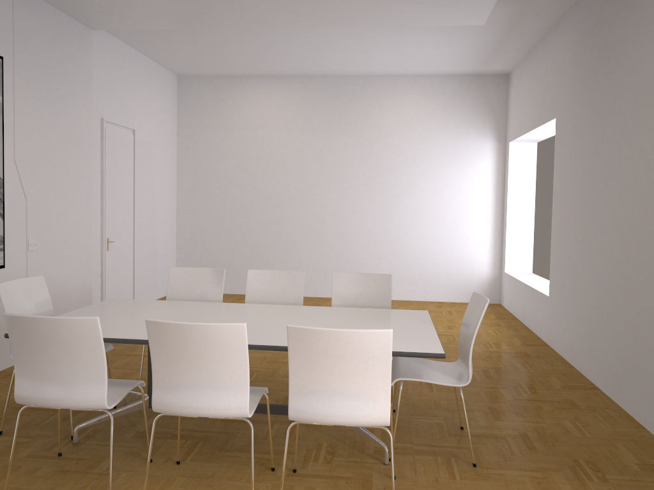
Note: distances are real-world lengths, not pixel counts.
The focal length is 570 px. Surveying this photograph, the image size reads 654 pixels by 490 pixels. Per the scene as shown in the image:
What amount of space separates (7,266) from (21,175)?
81cm

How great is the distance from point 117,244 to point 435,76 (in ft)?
17.2

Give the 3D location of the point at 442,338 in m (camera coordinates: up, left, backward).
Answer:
(-1.18, -1.30, -6.35)

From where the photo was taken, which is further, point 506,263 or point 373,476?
point 506,263

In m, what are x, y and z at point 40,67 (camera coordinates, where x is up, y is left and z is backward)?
(1.55, 2.67, -5.27)

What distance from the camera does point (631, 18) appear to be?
4.22m

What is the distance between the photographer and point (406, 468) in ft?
10.4

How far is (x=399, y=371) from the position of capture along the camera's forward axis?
3.40 m

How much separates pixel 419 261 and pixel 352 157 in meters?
1.94

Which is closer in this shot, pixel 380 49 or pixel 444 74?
pixel 380 49

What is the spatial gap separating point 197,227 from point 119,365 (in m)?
4.32

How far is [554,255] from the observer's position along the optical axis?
6.03 m

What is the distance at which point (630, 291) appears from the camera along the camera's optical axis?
4.14m

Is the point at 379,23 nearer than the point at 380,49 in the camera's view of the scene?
Yes

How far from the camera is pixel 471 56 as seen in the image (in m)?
7.59

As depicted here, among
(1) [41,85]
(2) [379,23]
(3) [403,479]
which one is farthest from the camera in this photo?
(2) [379,23]

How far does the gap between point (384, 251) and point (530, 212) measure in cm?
225

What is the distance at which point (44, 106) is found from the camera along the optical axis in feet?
17.5

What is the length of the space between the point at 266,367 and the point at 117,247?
10.3 feet

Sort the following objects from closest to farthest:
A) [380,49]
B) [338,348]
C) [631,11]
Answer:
[338,348] → [631,11] → [380,49]

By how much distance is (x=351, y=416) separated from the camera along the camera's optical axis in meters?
2.57

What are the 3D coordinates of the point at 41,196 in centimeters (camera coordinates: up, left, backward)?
(35, 269, -533)

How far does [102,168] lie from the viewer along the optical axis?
22.2 feet
